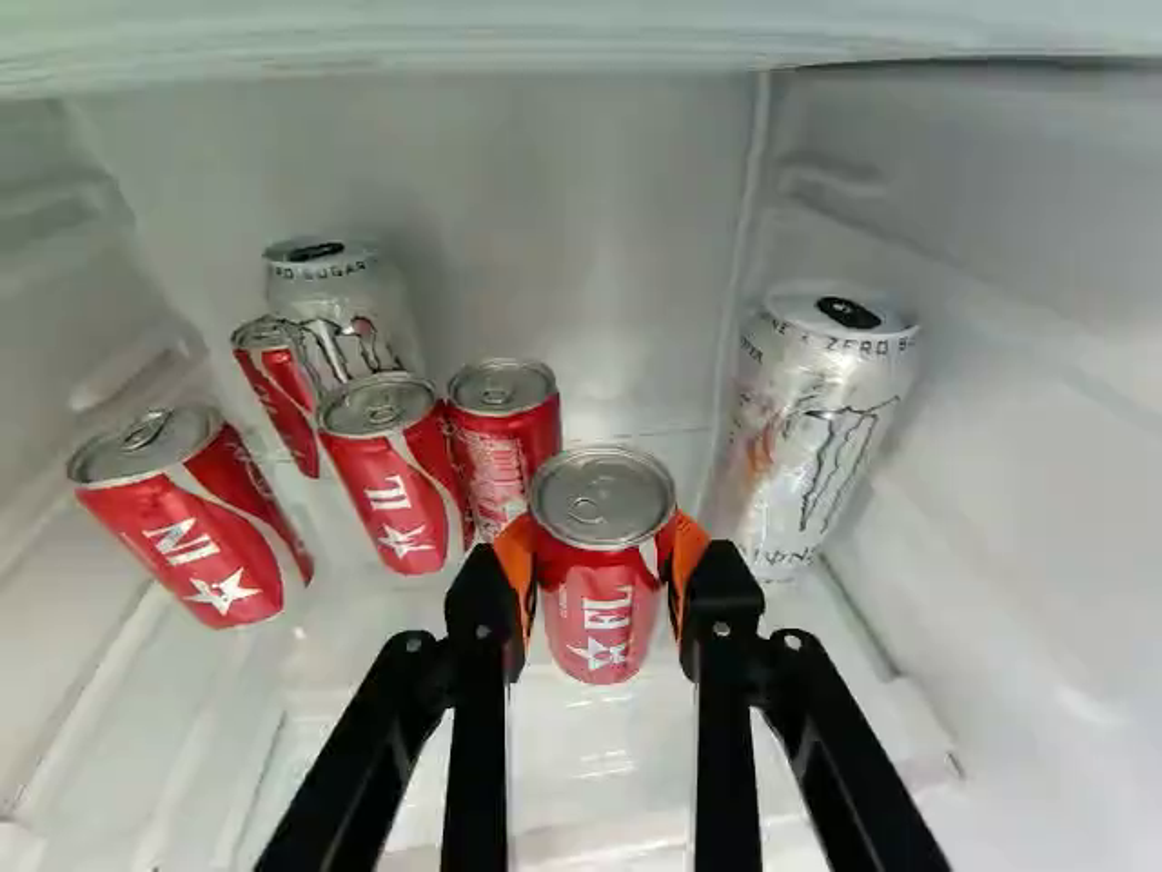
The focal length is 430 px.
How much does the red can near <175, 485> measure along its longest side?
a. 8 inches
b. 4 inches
b. 4 inches
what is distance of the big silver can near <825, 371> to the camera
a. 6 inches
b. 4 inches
a. 6 inches
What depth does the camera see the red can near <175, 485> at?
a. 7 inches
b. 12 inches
a. 7 inches
